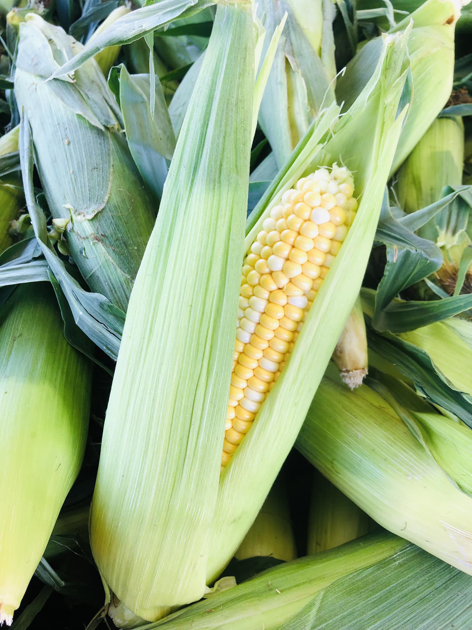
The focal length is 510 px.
Question: Depth of the corn cob seen at column 201, row 364 from the viewer? Answer in centimeters.
Answer: 18.7

Question: How far away from the viewer does the pale green husk seen at column 331, row 302 sit? Answer in centimeters.
Answer: 21.3

Question: Guess how far pixel column 308, row 62 is from the lens. Answer in centimeters.
Answer: 29.7

Question: Estimate the camera's range to pixel column 395, row 260. Answer in centimeters.
Answer: 25.0

Question: Could you estimate how far pixel column 331, row 211 is from the camera? Answer in centimeters.
Answer: 22.1

Question: Range to pixel column 446, row 539? Answer in centimeters.
Answer: 21.6

